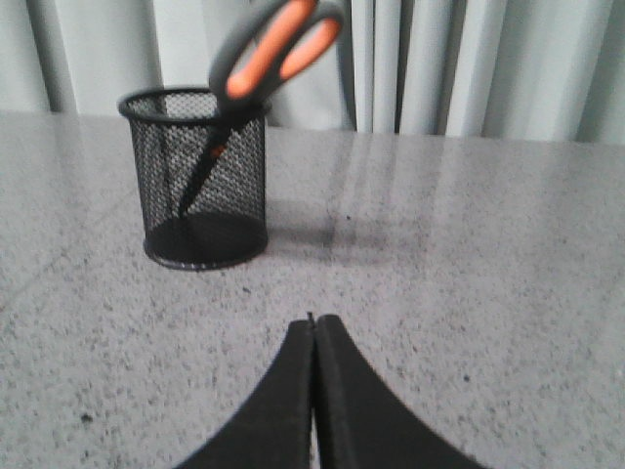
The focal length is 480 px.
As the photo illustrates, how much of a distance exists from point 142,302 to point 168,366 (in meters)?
0.056

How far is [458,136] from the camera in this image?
600 mm

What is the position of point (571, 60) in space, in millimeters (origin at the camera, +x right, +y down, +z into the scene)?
(290, -186, 547)

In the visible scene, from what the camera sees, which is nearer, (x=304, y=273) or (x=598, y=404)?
(x=598, y=404)

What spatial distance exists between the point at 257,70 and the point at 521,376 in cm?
19.3

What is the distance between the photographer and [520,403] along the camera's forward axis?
0.208m

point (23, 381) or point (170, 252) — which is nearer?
point (23, 381)

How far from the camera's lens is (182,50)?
0.591 metres

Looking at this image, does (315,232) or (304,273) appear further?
(315,232)

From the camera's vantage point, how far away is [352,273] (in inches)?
11.73

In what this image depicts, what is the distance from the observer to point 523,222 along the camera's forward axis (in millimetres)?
372

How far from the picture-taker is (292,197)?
1.318 feet

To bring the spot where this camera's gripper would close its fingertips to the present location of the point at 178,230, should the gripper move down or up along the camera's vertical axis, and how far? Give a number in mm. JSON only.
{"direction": "up", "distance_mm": 28}

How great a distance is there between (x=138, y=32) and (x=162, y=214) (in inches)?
16.47

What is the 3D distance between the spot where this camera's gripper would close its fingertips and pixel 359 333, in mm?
133

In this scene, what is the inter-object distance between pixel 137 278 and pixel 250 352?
95mm

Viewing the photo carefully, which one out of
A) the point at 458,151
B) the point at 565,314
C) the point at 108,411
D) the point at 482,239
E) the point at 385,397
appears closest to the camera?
the point at 385,397

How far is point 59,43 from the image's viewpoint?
24.14 inches

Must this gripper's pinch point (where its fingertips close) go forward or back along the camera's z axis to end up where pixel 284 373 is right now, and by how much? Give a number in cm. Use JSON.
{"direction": "back", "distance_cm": 3.1}

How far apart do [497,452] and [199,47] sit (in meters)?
0.541

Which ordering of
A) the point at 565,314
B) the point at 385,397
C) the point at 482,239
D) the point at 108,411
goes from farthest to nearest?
the point at 482,239 → the point at 565,314 → the point at 108,411 → the point at 385,397

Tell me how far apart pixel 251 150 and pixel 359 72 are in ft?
1.124

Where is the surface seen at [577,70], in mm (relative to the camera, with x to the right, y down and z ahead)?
(298, -175, 551)

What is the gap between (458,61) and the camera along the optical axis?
1.873 feet

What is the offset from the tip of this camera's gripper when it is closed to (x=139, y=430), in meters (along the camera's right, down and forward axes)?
(-0.070, 0.049, 0.072)

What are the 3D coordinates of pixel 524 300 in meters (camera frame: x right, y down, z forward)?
(0.120, 0.044, 0.278)

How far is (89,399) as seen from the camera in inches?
7.95
